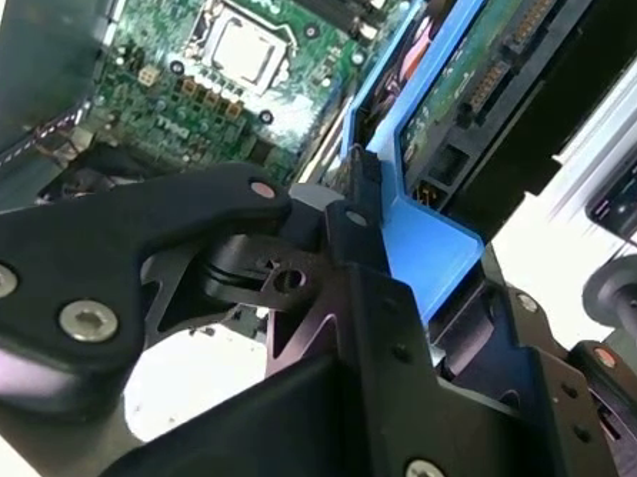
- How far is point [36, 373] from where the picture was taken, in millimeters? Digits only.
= 64
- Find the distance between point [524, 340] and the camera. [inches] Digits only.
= 4.1
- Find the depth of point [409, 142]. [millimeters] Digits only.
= 150
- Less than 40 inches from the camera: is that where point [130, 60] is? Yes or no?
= yes
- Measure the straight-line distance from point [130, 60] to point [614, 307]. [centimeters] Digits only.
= 46.8
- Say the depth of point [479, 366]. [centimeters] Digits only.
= 11.6
